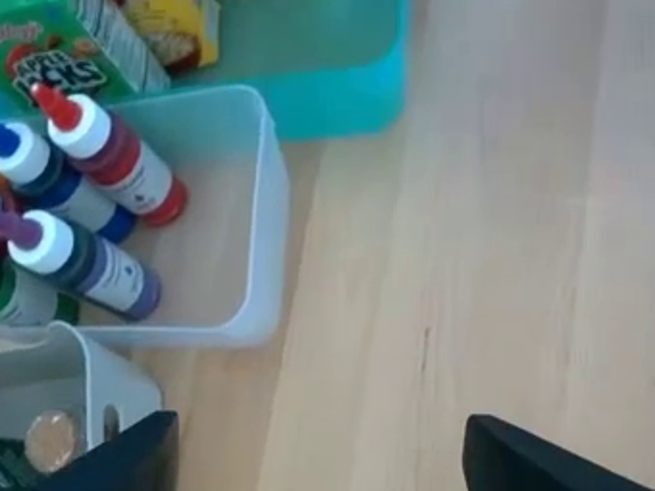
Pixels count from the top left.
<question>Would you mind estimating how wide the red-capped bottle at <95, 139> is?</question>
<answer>0.032m</answer>
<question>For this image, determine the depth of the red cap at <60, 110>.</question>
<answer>0.288m</answer>
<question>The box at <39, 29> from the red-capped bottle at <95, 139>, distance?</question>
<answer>0.064m</answer>
